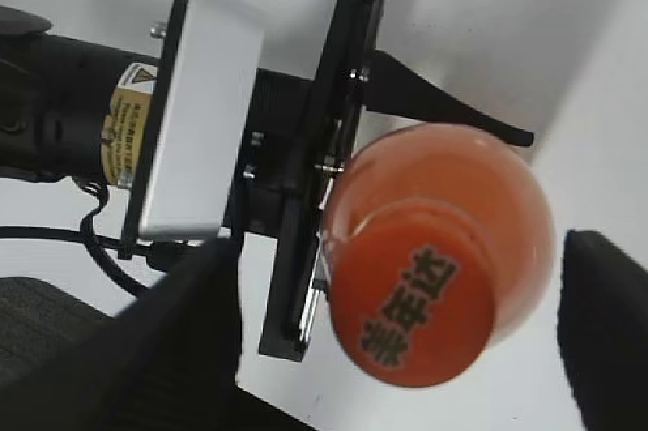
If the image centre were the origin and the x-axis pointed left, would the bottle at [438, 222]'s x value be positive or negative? negative
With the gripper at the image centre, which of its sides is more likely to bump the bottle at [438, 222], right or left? right
